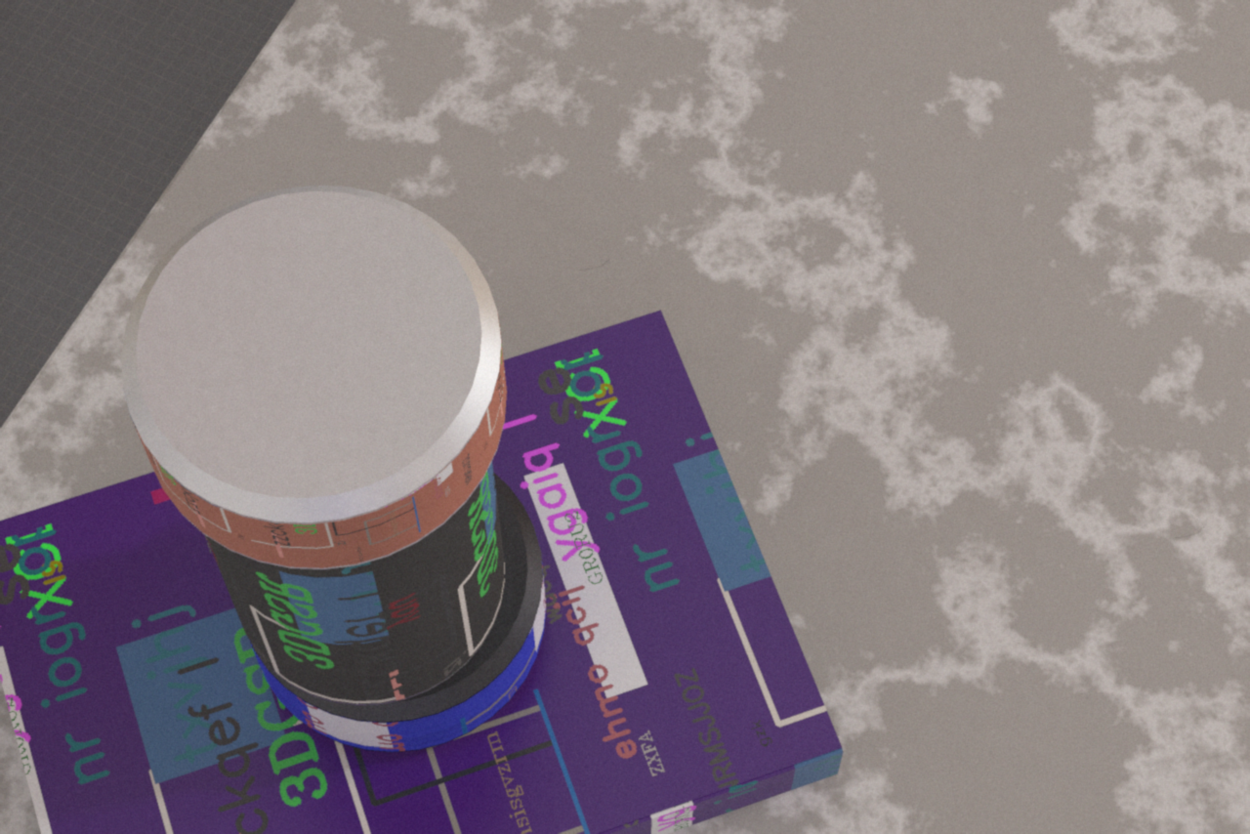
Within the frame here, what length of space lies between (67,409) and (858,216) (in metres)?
0.259

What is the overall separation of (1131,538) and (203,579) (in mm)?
279

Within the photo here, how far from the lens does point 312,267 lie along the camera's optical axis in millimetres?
548

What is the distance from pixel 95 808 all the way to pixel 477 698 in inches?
4.47

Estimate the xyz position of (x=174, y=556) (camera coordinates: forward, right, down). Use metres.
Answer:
(0.712, -0.132, 0.041)

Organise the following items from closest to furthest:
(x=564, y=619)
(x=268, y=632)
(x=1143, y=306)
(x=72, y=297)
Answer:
(x=268, y=632), (x=564, y=619), (x=1143, y=306), (x=72, y=297)

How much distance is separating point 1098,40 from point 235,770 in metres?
0.375

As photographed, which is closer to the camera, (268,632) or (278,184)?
(268,632)

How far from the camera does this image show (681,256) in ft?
2.561

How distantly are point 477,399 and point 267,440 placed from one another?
47 millimetres

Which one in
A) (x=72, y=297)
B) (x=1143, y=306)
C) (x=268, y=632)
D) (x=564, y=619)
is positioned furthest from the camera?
(x=72, y=297)

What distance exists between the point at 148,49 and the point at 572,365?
36.55 inches

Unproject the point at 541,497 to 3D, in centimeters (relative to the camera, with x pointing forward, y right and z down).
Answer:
(72.0, -2.5, 2.4)

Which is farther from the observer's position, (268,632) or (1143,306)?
(1143,306)

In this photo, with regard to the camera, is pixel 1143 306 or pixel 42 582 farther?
pixel 1143 306

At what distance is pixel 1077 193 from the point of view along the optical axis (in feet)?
2.594

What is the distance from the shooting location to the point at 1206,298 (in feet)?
2.538

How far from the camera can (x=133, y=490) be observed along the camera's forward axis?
722 mm

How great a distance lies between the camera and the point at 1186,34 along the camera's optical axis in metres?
0.817

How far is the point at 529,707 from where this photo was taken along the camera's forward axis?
27.25 inches

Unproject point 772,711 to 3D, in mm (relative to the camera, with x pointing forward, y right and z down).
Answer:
(691, 42, 84)

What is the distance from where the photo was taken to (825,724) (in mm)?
690

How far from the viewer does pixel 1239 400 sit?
2.487 feet
